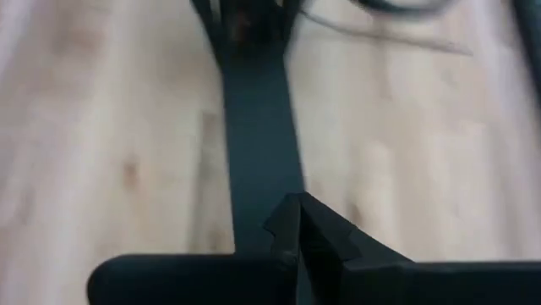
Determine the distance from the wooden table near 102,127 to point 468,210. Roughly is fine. Close to 35 centimeters.
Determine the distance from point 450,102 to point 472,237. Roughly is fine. Close to 14 centimeters.
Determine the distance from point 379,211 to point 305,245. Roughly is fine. Close to 19 centimeters.
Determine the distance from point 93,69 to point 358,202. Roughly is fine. Close to 27 centimeters.
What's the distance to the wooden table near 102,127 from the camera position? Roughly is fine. Roughly 23 centimeters from the viewpoint.
